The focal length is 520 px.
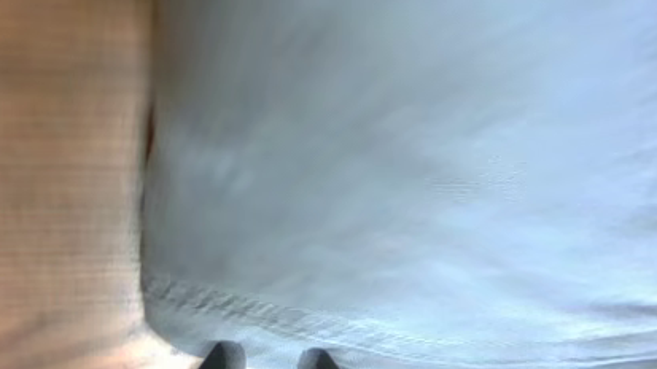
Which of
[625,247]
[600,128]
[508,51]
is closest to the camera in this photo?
[508,51]

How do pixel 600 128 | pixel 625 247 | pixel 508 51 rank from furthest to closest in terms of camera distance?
pixel 625 247 → pixel 600 128 → pixel 508 51

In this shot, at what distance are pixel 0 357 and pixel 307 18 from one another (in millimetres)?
147

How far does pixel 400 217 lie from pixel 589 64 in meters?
0.065

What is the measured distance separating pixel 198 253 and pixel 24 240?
0.162ft

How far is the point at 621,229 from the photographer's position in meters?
0.182

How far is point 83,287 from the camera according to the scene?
0.498ft

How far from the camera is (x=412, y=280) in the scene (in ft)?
0.575

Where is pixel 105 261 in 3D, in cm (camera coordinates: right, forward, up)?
(-6.7, 14.8, -2.3)

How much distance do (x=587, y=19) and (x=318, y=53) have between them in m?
0.068

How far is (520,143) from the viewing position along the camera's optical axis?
0.505 ft

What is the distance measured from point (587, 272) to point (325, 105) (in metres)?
0.120

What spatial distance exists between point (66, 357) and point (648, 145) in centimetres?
19.7

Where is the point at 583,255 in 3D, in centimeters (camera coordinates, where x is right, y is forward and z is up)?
(8.6, 18.5, -2.4)

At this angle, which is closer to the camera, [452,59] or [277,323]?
[452,59]

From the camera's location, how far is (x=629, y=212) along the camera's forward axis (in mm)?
178

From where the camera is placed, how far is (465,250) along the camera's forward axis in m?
0.172

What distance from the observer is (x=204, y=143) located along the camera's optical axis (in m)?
0.131

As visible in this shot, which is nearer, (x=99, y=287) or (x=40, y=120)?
(x=40, y=120)

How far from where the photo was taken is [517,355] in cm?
21.0

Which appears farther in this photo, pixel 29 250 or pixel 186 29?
pixel 29 250

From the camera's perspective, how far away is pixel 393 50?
0.423ft

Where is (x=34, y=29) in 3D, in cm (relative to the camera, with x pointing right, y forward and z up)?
(-6.7, 11.0, 3.5)
